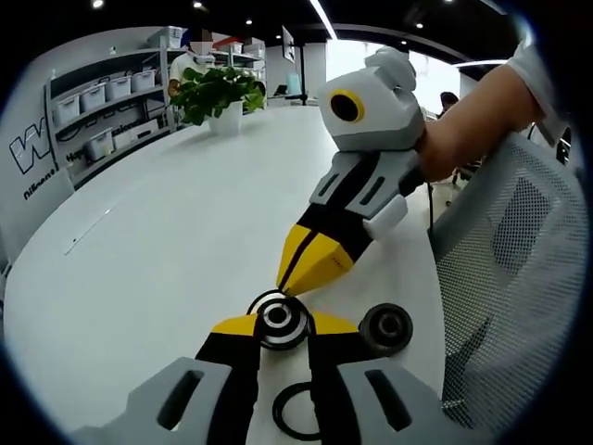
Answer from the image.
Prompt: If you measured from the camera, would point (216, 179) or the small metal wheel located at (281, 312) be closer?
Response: The small metal wheel located at (281, 312).

